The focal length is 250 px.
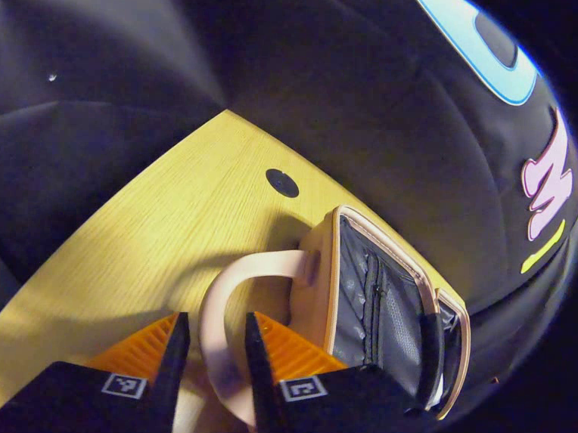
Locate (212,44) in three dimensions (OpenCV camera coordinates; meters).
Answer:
(-0.077, -0.256, 0.229)

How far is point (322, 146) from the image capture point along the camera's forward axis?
0.361m

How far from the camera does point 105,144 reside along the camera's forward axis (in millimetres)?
224

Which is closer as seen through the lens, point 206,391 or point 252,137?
point 206,391

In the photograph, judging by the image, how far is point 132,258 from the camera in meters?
0.139

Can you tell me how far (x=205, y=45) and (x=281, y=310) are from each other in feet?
1.159

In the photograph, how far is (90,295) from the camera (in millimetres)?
103

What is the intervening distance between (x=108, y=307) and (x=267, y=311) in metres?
0.120

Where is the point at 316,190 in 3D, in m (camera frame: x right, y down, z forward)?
(0.042, -0.043, 0.360)

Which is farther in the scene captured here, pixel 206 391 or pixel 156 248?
pixel 156 248

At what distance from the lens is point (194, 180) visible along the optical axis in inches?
8.92

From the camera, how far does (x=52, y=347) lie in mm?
65

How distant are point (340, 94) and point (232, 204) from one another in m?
0.222

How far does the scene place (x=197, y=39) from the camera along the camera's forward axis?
0.698 feet

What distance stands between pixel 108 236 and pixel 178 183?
96mm

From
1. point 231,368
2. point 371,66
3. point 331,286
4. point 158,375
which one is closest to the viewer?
point 158,375

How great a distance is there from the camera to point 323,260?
0.179 metres

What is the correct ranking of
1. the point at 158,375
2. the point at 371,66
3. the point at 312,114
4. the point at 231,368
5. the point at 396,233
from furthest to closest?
the point at 396,233 > the point at 312,114 > the point at 371,66 > the point at 231,368 > the point at 158,375

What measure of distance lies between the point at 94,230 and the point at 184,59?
264mm

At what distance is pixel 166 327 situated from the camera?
10.2cm

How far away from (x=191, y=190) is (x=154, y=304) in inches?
5.09

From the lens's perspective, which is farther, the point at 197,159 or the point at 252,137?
the point at 252,137

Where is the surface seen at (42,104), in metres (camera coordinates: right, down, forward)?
(-0.278, -0.161, 0.142)
